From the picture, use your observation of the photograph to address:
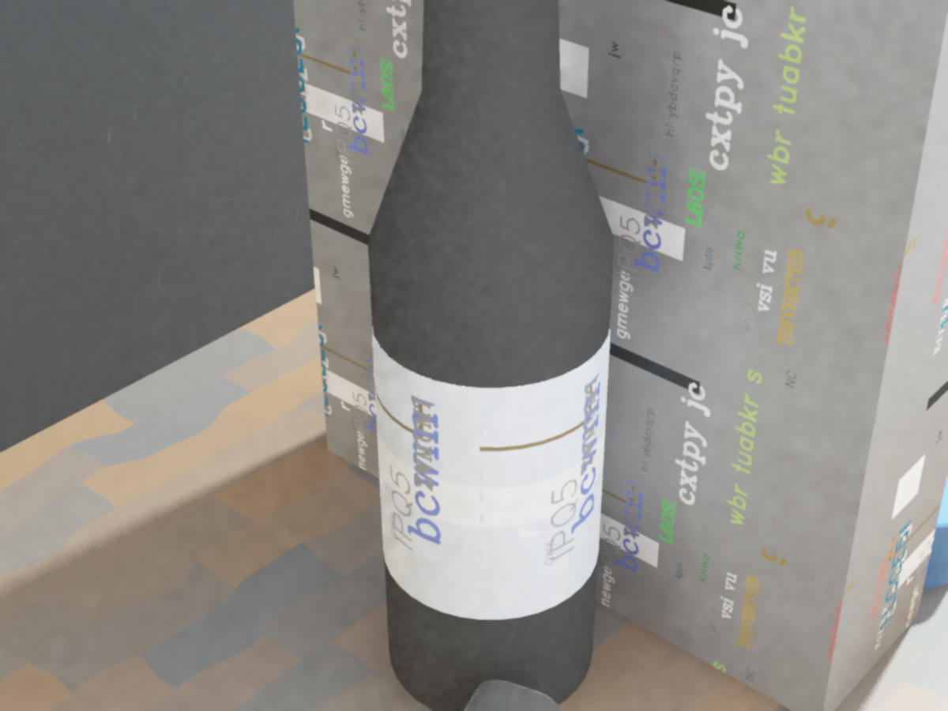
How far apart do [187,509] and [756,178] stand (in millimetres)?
236

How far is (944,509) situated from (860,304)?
0.134 m

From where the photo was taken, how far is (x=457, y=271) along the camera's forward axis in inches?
13.57

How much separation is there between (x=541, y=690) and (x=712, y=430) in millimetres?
88

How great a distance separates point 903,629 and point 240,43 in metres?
0.296

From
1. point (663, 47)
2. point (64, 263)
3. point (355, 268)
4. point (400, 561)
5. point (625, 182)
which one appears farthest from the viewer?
point (64, 263)

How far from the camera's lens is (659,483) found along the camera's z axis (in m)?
0.421

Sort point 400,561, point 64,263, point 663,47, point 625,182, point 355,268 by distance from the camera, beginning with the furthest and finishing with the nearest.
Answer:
1. point 64,263
2. point 355,268
3. point 400,561
4. point 625,182
5. point 663,47

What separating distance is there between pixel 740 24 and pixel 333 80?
5.57 inches

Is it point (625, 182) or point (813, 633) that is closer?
point (625, 182)

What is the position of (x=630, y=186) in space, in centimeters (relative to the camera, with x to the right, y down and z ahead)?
(3.9, -4.2, 38.0)

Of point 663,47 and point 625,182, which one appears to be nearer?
point 663,47

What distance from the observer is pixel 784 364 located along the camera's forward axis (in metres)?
0.372

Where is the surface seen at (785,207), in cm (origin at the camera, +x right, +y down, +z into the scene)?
(7.2, -3.4, 35.1)

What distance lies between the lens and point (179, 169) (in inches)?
21.13

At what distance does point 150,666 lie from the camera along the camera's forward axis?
442 millimetres

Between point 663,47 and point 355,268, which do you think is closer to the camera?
point 663,47

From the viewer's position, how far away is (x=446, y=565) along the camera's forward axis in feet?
1.290

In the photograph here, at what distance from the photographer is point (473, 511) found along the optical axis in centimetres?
38.0

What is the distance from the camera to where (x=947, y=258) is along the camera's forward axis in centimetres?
35.8

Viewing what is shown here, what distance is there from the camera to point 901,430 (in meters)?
0.380

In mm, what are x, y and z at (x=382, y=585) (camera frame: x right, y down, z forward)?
(-28, 71, 470)

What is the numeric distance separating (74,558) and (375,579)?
97mm
